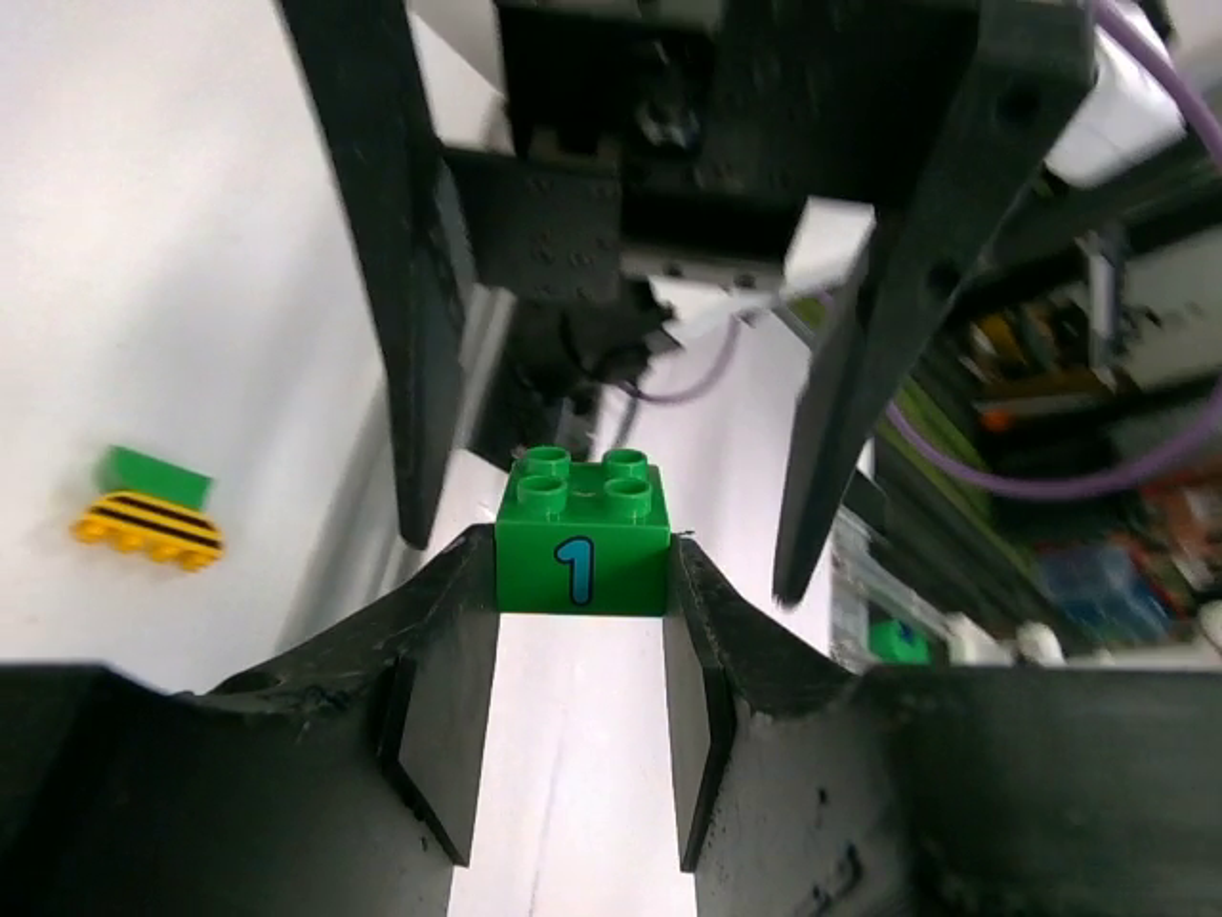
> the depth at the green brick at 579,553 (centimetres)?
13.8 centimetres
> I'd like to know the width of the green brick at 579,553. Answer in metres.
0.032 metres
